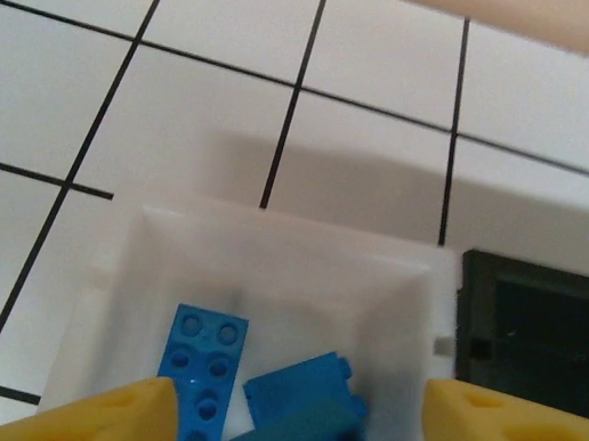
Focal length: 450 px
Give me the direct distance from the flat blue plate at x=202, y=388 to point x=361, y=48.
Approximately 0.227 m.
Depth estimate for point x=267, y=121, please.
Depth: 0.262 m.
Give me the depth of the flat blue plate at x=202, y=388.
Its depth is about 0.178 m.
Note to self: check how much farther point x=128, y=38 is from the camera than point x=373, y=339.
by 0.077 m
How far is it from point x=457, y=302 over to point x=561, y=341?
About 0.103 m, straight-line.
What is the distance between the camera and point x=561, y=341?
That's 0.216 m.
